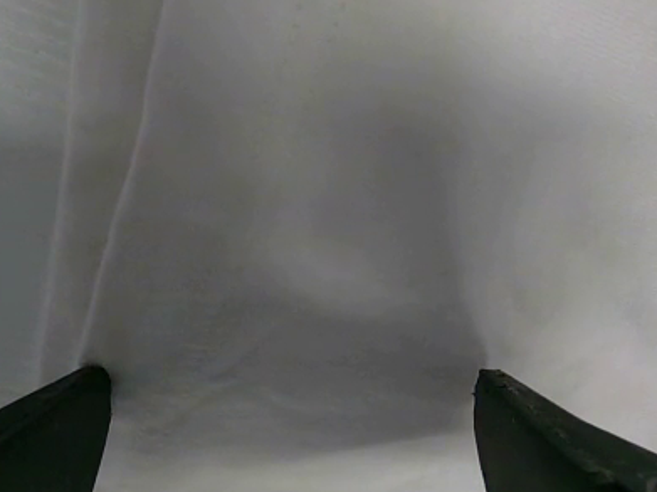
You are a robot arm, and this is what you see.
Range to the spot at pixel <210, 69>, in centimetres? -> 11.0
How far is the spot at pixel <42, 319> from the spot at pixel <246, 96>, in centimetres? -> 6.7
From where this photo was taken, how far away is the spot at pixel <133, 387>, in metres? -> 0.151
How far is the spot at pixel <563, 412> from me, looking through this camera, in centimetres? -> 11.1
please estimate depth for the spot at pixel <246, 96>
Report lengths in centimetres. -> 11.3
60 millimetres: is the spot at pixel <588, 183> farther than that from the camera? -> yes
